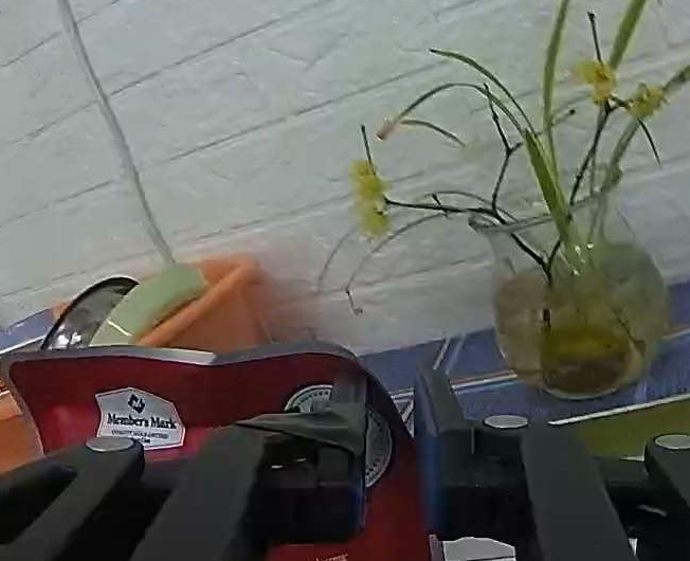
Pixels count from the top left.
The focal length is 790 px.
<question>What is the distance between the camera and pixel column 473, row 251?</question>
<answer>60.7 cm</answer>
<question>From this vantage point, how far off is pixel column 29, row 554?</question>
<answer>6.6 cm</answer>
<question>Distance of pixel column 181, row 111 from the lens?</question>
<answer>66.3 cm</answer>
<question>What is the distance between the camera and pixel column 337, row 454?</question>
<answer>10.0 cm</answer>
<question>the camera and pixel column 94, row 167 more than 100 cm apart? Write 1 for yes and 0 for no.</question>
<answer>0</answer>
<question>What's the depth to pixel column 423, row 320?</question>
<answer>64.8 cm</answer>
<question>Range to pixel column 100, row 125?</question>
<answer>70.3 cm</answer>
